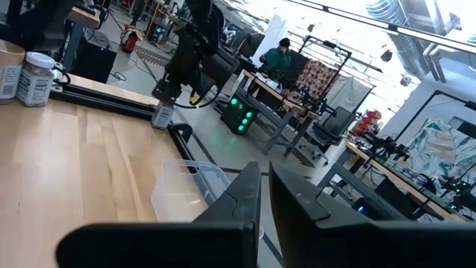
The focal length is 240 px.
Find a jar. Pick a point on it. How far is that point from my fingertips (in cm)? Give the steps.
Where the fingertips would meet: at (260, 173), depth ≈ 10.9 cm
Jar: at (35, 82), depth ≈ 48.7 cm
Ahead = object depth − fingertip depth = 48.7 − 10.9 = 37.8 cm
Right of the fingertips ≈ -42.1 cm
Down from the fingertips ≈ -12.0 cm
Distance = √(ahead² + right² + down²) = √(37.8² + (-42.1)² + (-12.0)²) = 57.8 cm
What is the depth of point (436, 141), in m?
3.519
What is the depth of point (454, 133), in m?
3.451
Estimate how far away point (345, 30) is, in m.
4.772
